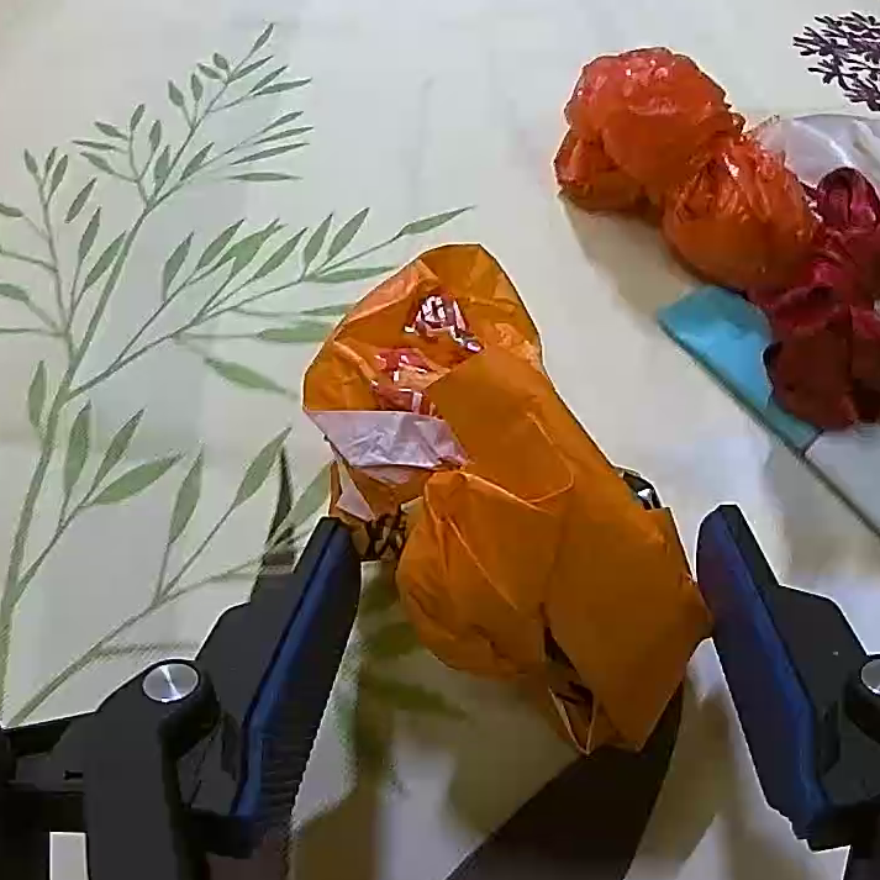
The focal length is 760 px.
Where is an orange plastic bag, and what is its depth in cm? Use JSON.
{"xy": [533, 572], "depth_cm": 10.0}
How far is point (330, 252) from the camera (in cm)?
19.5
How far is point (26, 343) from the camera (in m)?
0.165
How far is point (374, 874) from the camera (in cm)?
10.1
